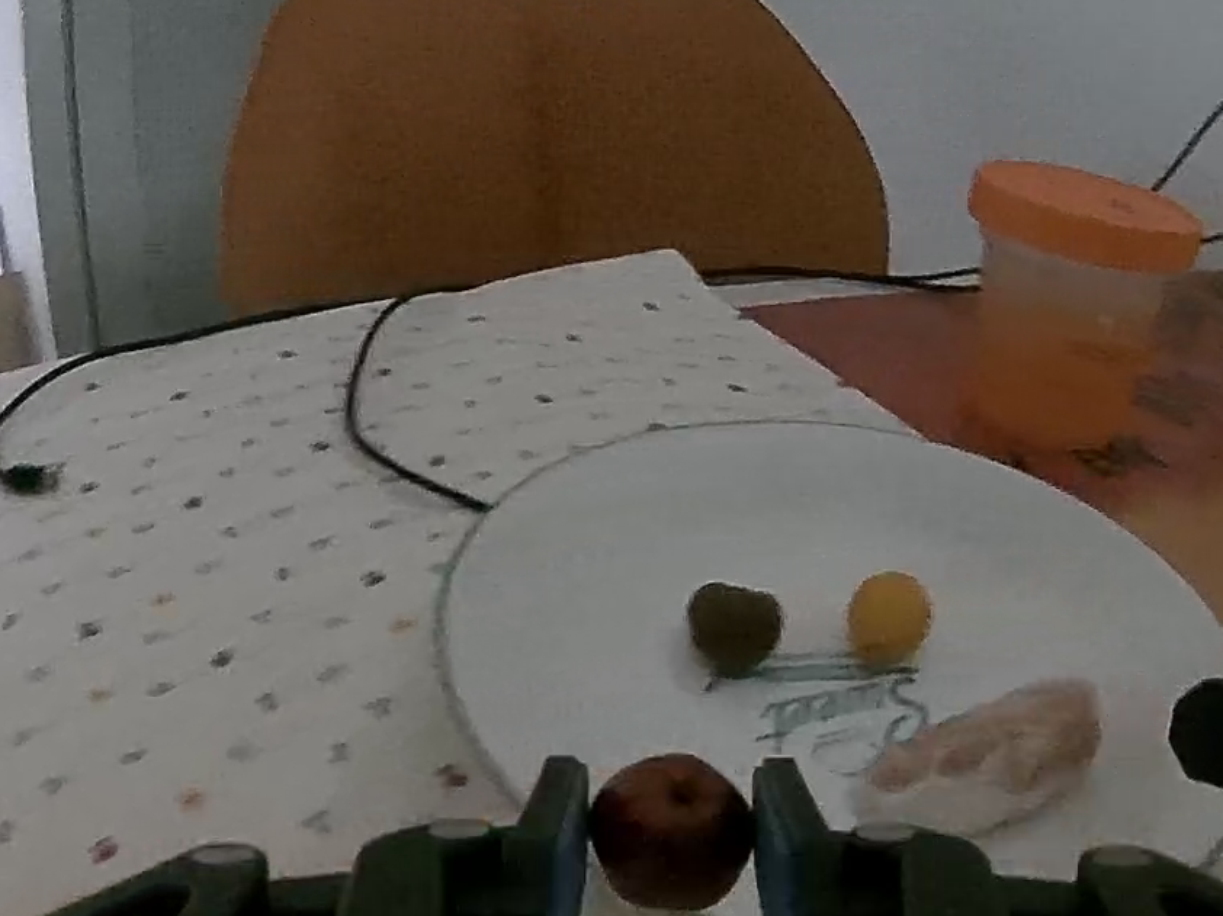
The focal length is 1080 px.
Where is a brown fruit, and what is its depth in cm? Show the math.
Position in the image: (734, 623)
Opposite edges: (689, 630), (783, 630)
Size in the image = 783 − 689 = 94 px
Actual size ≈ 2.5 cm
Depth = focal length × actual size / size in the image = 1080 × 2.5 / 94 = 28.7 cm
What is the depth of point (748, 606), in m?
0.29
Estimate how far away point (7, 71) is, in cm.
122.2
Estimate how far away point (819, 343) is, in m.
0.52
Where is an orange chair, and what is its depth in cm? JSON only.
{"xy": [545, 134], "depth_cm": 71.6}
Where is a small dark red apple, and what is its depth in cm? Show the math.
Position in the image: (671, 845)
Opposite edges: (671, 754), (671, 910)
Size in the image = 910 − 754 = 156 px
Actual size ≈ 2.1 cm
Depth = focal length × actual size / size in the image = 1080 × 2.1 / 156 = 14.5 cm
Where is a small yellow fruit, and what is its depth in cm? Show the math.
Position in the image: (889, 616)
Opposite edges: (889, 571), (889, 669)
Size in the image = 669 − 571 = 98 px
Actual size ≈ 2.7 cm
Depth = focal length × actual size / size in the image = 1080 × 2.7 / 98 = 29.8 cm
